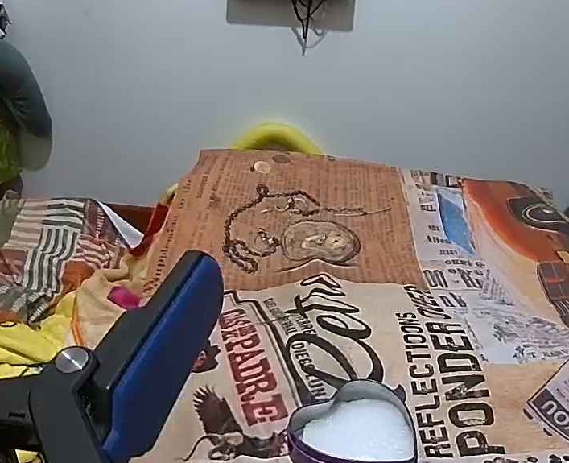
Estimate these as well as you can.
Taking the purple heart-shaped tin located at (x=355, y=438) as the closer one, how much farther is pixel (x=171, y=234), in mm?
399 mm more distance.

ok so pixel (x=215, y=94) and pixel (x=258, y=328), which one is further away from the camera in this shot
Pixel (x=215, y=94) is more distant.

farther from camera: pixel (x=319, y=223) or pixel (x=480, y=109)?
It's pixel (x=480, y=109).

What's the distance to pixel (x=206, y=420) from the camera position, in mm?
421 mm from the camera.

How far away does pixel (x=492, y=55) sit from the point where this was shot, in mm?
I'd say 1474 mm.

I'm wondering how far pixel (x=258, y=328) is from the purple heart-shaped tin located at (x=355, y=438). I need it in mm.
Straight line: 190 mm.

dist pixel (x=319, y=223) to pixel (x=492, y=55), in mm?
Approximately 1045 mm.

